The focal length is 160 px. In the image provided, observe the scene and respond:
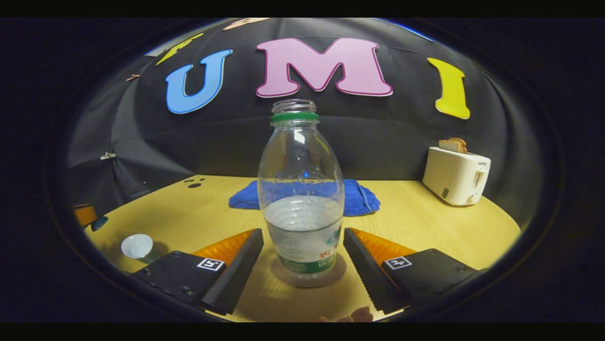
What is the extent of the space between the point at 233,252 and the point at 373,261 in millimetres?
102

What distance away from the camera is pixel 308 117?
0.11 metres

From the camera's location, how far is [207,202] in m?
0.36

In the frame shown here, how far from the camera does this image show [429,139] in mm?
382

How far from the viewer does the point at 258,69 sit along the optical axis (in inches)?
14.07

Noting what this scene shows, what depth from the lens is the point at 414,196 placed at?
0.35 meters

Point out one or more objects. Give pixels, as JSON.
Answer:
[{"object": "teacup", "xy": [138, 247]}, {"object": "water bottle", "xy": [302, 199]}]

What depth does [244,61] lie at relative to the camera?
1.135 ft

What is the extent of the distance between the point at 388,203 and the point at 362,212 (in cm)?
9.1

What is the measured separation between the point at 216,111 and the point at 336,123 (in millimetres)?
376

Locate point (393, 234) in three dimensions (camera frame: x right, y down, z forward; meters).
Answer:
(0.159, 0.125, 0.222)

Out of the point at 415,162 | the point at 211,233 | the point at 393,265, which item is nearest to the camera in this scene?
the point at 393,265

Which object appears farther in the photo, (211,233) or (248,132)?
(248,132)

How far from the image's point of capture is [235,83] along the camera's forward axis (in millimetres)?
377

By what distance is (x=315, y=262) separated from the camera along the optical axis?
12.3cm

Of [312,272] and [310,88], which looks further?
[310,88]

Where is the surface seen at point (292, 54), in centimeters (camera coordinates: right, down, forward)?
(-2.8, -37.6, 33.3)

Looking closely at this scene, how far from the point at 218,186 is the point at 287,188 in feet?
1.50
